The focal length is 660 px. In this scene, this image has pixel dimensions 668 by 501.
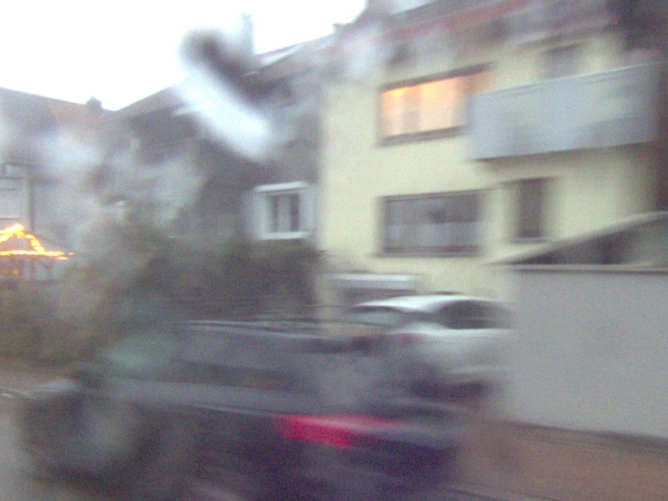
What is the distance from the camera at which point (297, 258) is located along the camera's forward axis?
15881 mm

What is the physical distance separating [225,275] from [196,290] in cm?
72

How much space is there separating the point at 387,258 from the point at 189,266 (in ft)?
14.7

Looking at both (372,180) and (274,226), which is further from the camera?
(274,226)

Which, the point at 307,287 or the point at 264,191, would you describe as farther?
the point at 264,191

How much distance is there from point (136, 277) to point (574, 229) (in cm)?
814

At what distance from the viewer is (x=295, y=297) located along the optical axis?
16.0m

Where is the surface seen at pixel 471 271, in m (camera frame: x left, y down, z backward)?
(-2.89, 0.42, -13.61)

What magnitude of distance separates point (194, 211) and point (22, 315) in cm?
478

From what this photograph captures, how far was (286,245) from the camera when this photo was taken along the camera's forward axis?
17449 mm

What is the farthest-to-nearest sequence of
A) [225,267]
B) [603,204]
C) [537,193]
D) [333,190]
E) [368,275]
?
[333,190], [368,275], [225,267], [537,193], [603,204]

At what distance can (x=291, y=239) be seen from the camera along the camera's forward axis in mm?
17726

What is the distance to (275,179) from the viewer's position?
1779 centimetres

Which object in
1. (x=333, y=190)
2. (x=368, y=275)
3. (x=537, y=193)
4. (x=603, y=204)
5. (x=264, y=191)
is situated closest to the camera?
(x=603, y=204)

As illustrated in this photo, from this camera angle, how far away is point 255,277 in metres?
15.0

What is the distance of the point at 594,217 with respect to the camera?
1065cm

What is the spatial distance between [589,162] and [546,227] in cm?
125

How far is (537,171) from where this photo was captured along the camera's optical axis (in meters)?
11.3

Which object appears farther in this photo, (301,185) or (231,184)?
(231,184)

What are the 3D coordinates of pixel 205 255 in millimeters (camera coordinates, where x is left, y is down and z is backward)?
(2668, 117, -14117)

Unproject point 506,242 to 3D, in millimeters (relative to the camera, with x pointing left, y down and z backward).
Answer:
(-3108, -131, -11635)

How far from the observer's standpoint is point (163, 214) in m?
19.2

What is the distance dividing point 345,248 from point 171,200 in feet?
17.8
